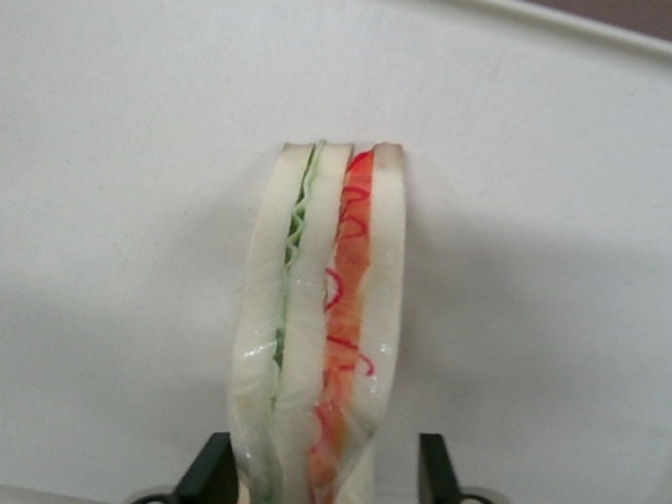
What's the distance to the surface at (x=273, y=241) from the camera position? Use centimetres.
I'd say 16.8 cm.

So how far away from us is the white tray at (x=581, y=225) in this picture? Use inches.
That's 8.0 in.

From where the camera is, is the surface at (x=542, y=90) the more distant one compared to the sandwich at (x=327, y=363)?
yes

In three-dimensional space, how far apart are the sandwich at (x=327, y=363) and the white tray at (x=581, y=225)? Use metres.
Estimated: 0.125 m.

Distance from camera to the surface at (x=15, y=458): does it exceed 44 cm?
no

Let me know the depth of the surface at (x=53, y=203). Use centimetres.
21.4 cm.

